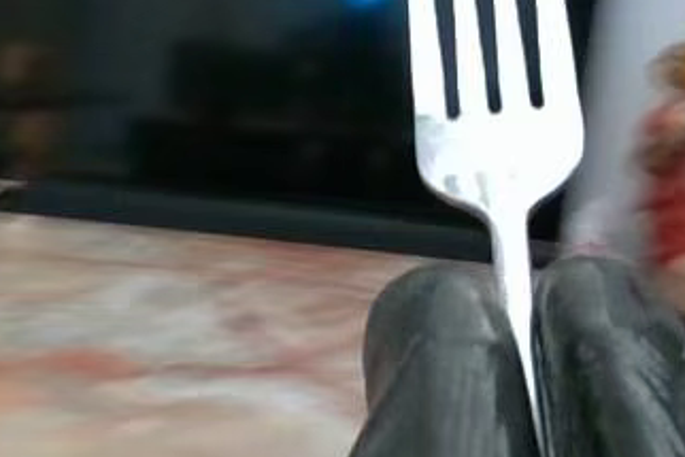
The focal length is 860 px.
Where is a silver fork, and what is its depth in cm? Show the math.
Position in the image: (490, 162)
Edges: (417, 155), (582, 145)
Apparent span = sqrt((582 - 417)^2 + (155 - 145)^2) = 165 px
Real span: about 2.3 cm
Distance = focal length * real span / apparent span = 860 * 2.3 / 165 = 12.0 cm
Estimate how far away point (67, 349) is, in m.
0.56
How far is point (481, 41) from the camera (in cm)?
13.1
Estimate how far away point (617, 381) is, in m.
0.07
